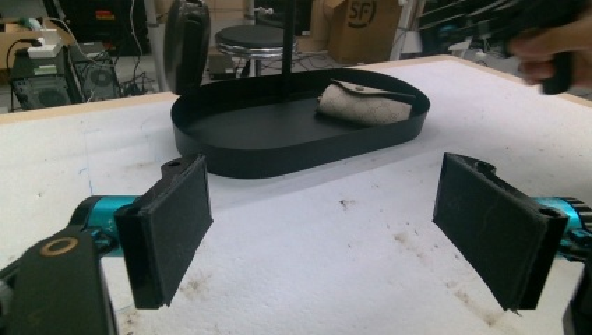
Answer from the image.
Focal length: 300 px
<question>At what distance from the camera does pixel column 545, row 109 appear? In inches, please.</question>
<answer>17.7 in</answer>
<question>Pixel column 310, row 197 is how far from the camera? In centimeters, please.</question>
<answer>24.9 cm</answer>
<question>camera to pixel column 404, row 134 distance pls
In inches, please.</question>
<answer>12.7 in</answer>
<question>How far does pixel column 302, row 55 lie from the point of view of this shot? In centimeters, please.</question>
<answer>277.6 cm</answer>
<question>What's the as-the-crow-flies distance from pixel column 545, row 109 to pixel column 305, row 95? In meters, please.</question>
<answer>0.363 m</answer>
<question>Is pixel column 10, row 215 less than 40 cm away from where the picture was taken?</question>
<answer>Yes</answer>
